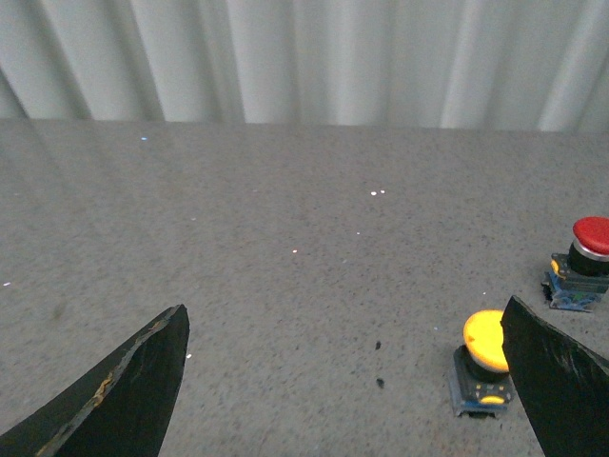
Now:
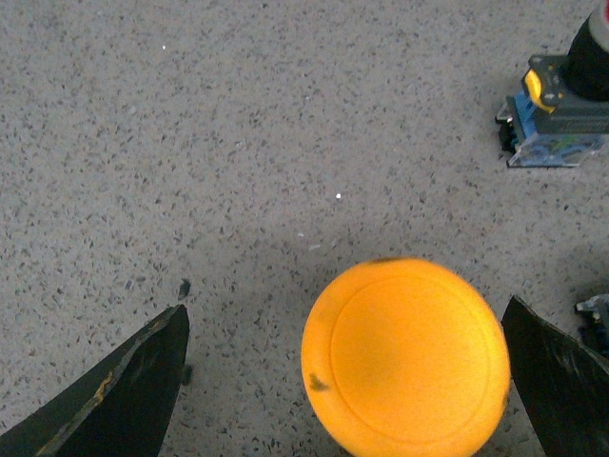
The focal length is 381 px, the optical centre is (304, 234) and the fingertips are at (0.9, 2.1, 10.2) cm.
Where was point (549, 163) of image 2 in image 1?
[574, 308]
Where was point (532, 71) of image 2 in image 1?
[553, 260]
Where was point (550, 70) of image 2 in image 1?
[562, 260]
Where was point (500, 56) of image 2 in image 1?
[542, 252]
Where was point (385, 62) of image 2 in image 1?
[476, 250]
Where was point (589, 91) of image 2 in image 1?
[581, 271]
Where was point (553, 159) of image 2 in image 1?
[575, 306]
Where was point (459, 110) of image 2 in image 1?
[519, 277]
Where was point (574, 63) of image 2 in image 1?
[571, 258]
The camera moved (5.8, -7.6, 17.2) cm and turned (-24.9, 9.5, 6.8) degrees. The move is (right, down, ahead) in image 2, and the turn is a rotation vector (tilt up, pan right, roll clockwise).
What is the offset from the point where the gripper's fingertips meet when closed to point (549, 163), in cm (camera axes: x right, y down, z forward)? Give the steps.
In image 1: (574, 308)
Lens distortion: small
With the camera's turn undone = (574, 308) rotated by (24.9, -9.5, -6.8) degrees = (490, 113)
Disparity in x = 490 − 549 = -59 px
Pixels from centre = 490 − 304 = 186 px
Depth = (focal length × move right − pixels from centre × move ahead) / disparity = (381 × 5.8 − 186 × 17.2) / (-59) = (2209.8 − 3199.2) / (-59) = -989.4 / (-59) = 16.8 cm
Right of the camera ≈ 11.0 cm
Down from the camera ≈ -3.2 cm
Offset = (right, down, depth) − fingertips = (11.0, -3.2, 16.8) − (0.9, 2.1, 10.2) = (10.1, -5.3, 6.6) cm
If I closed now, would that point be between the fingertips? no
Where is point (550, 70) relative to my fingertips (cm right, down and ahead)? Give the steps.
In image 1: (562, 260)
Lens distortion: small
With the camera's turn undone = (562, 260) rotated by (24.9, -9.5, -6.8) degrees = (486, 66)
Disparity in x = 486 − 550 = -64 px
Pixels from centre = 486 − 304 = 182 px
Depth = (focal length × move right − pixels from centre × move ahead) / disparity = (381 × 5.8 − 182 × 17.2) / (-64) = (2209.8 − 3130.4) / (-64) = -920.6 / (-64) = 14.4 cm
Right of the camera = (x − centre x) × depth / focal length = (550 − 304) × 14.4 / 381 = 9.3 cm
Down from the camera = (y − centre y) × depth / focal length = (70 − 234) × 14.4 / 381 = -6.2 cm
Offset = (right, down, depth) − fingertips = (9.3, -6.2, 14.4) − (0.9, 2.1, 10.2) = (8.4, -8.3, 4.2) cm
If I closed now, would that point be between the fingertips? no
